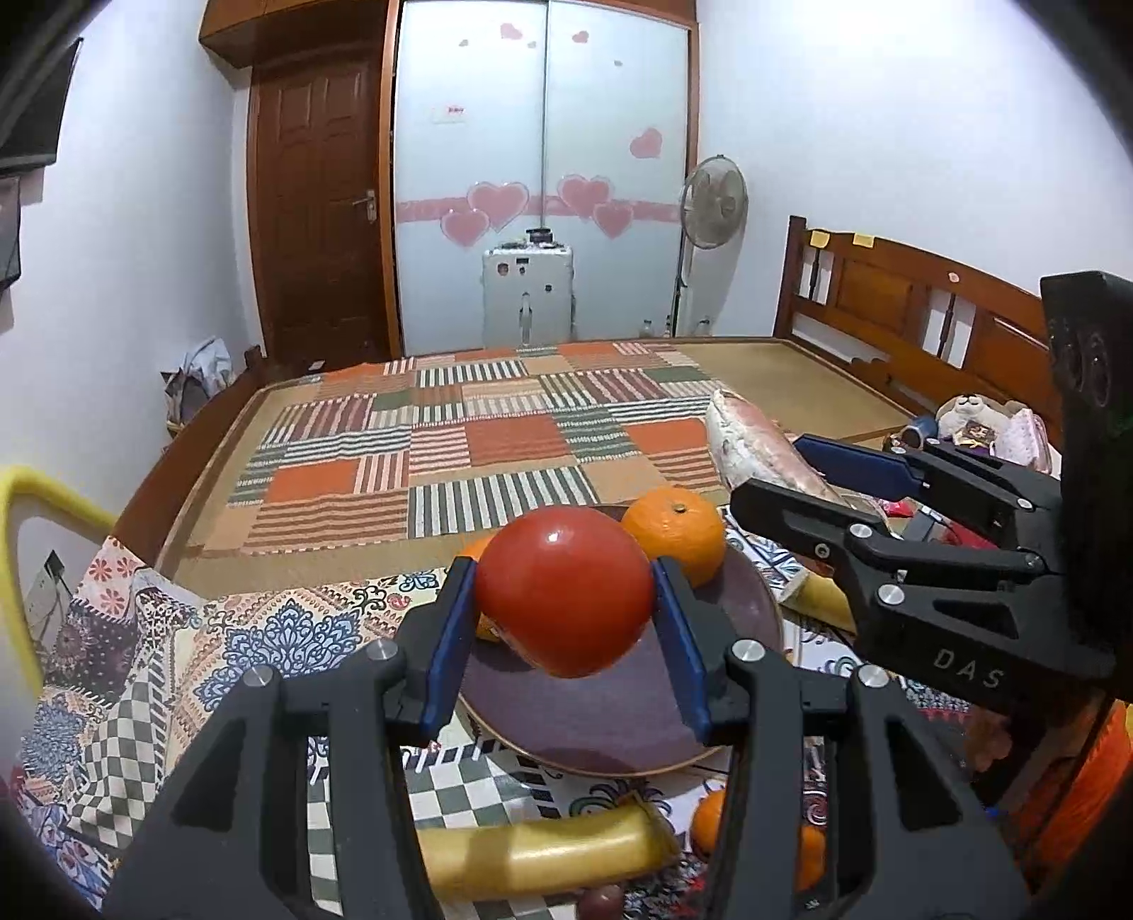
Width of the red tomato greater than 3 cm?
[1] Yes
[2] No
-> 1
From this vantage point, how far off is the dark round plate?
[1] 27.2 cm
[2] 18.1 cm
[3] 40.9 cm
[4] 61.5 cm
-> 2
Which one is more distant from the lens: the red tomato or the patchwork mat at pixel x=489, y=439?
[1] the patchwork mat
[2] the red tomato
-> 1
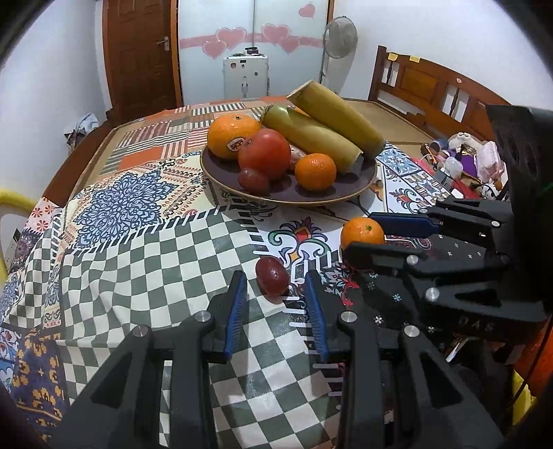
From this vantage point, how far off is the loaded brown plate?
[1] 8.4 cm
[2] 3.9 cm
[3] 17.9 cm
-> 3
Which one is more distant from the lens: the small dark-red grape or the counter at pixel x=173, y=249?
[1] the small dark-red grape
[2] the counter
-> 2
